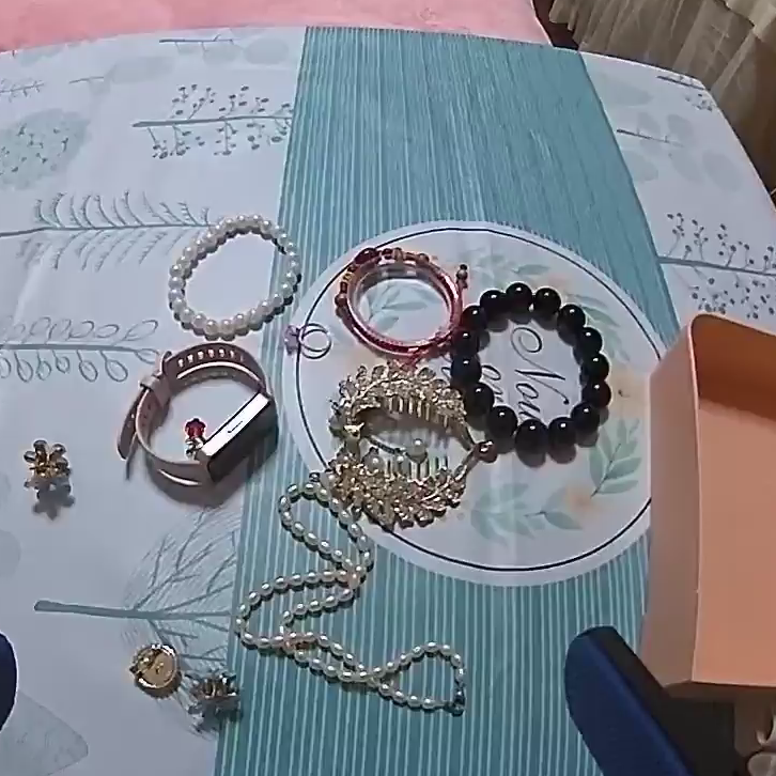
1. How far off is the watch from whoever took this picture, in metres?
0.273
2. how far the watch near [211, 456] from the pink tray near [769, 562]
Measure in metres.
0.280
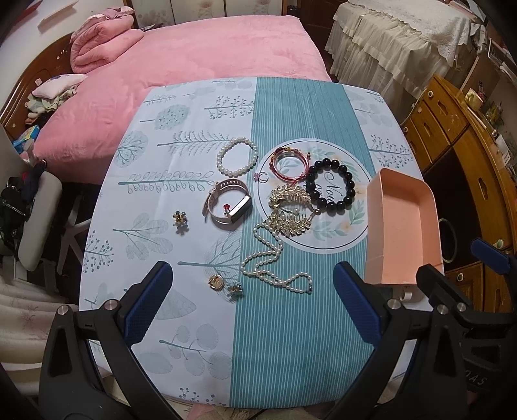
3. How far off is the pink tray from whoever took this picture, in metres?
0.274
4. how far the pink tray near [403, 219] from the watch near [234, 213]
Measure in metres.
0.286
